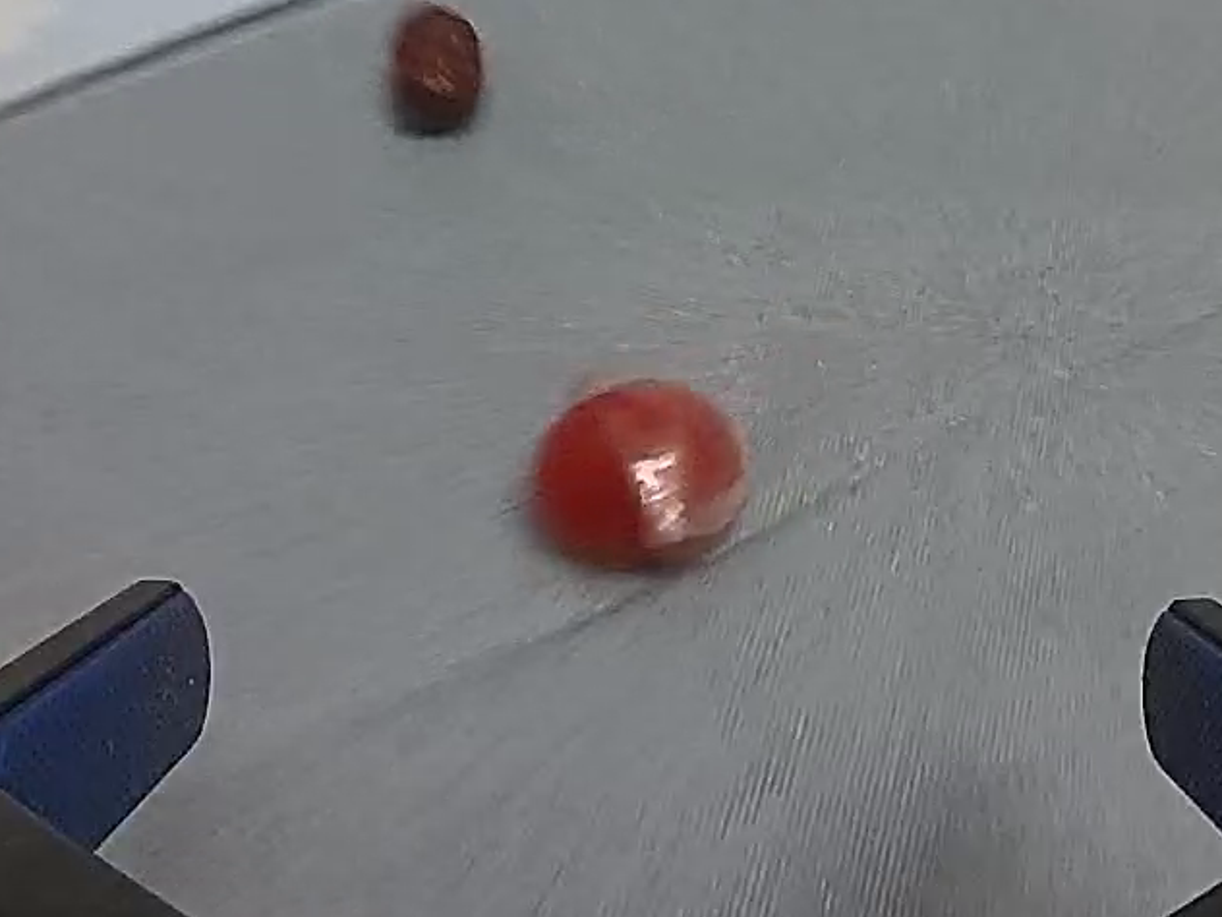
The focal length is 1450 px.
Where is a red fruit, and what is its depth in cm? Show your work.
Position in the image: (637, 473)
Edges: (530, 476), (745, 476)
Span in the image = 745 - 530 = 215 px
Real span ≈ 3.4 cm
Depth = focal length × real span / span in the image = 1450 × 3.4 / 215 = 22.9 cm
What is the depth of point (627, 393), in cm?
22.6
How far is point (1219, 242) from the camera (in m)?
0.271
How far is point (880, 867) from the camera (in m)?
0.182
